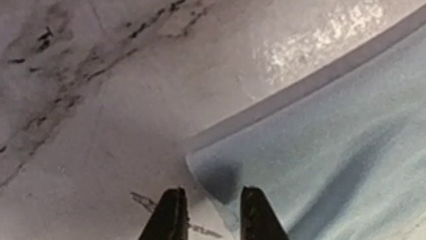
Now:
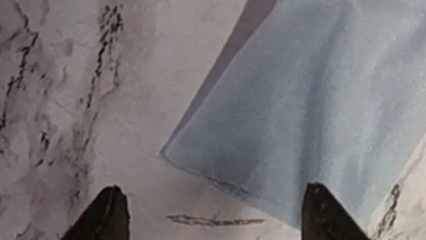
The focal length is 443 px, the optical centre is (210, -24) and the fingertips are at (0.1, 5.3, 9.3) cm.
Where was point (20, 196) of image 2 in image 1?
out of view
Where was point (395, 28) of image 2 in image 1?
out of view
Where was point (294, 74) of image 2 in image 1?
[363, 127]
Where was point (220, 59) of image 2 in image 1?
[311, 78]
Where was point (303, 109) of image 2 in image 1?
[342, 164]
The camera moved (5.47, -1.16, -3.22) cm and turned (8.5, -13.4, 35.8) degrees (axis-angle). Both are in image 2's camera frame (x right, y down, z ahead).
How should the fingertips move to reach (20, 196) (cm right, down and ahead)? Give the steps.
Match in image 1: out of view, so can't triangulate
Depth ≈ 12.6 cm
Right of the camera ≈ -6.3 cm
Down from the camera ≈ 7.3 cm
Offset = (right, down, depth) - fingertips = (-6.3, 7.3, 12.6) - (0.1, 5.3, 9.3) = (-6.4, 2.0, 3.3) cm
Would closing now pinch that exact spot? no
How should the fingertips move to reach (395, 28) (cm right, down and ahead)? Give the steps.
Match in image 1: out of view, so can't triangulate
Depth ≈ 11.8 cm
Right of the camera ≈ 5.3 cm
Down from the camera ≈ 1.5 cm
Offset = (right, down, depth) - fingertips = (5.3, 1.5, 11.8) - (0.1, 5.3, 9.3) = (5.2, -3.8, 2.5) cm
Would closing now pinch that exact spot? no
